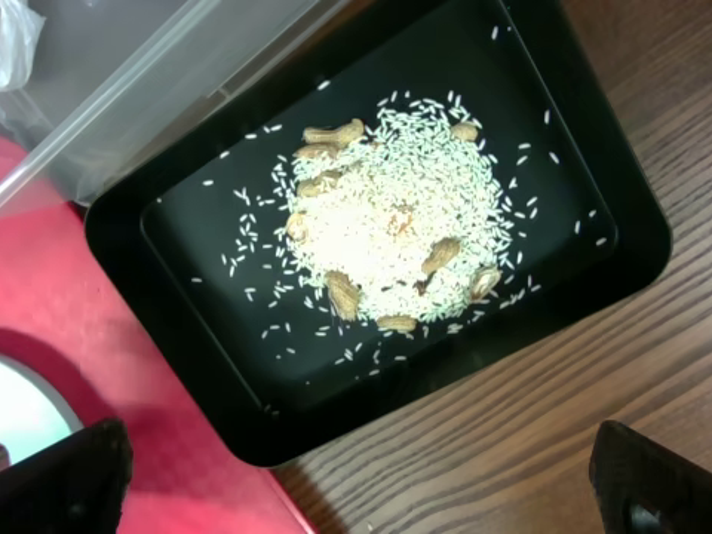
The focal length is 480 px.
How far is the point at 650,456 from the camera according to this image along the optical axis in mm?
76

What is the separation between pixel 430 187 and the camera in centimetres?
27.3

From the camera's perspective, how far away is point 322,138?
0.273 m

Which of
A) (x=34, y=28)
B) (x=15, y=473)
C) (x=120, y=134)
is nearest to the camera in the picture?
(x=15, y=473)

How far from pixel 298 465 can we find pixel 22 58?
300 mm

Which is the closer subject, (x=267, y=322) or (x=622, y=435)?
(x=622, y=435)

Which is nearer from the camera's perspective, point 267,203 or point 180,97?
point 180,97

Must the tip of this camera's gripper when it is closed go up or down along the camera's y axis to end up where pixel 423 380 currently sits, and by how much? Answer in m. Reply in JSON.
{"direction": "down", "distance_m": 0.031}

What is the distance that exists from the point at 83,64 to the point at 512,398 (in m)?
0.330

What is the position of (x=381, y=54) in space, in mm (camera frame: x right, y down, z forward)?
(14, -116, 261)

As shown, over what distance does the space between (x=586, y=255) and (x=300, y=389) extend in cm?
19.5

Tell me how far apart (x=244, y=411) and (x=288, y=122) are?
0.184m

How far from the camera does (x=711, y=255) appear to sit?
0.267m

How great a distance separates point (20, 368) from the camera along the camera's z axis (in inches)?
12.99

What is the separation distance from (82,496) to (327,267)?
0.712 feet

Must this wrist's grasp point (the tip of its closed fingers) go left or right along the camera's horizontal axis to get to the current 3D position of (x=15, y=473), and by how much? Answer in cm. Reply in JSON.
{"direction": "left", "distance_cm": 4.9}

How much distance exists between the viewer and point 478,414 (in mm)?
308

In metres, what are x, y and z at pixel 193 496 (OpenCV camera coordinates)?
(-0.117, 0.165, 0.347)

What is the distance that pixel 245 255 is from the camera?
299 millimetres

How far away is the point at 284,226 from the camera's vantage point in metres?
0.291

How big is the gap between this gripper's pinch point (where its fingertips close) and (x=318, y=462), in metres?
0.258

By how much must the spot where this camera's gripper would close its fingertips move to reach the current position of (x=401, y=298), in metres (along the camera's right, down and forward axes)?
(0.027, -0.015, 0.196)

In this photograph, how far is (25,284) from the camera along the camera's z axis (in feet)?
1.060

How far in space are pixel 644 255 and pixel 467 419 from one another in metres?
0.144

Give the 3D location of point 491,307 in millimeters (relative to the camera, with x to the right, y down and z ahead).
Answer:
(81, 24, 288)

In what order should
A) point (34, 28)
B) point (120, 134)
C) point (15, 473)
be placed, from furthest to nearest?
point (34, 28) > point (120, 134) > point (15, 473)

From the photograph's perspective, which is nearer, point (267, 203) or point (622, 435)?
point (622, 435)
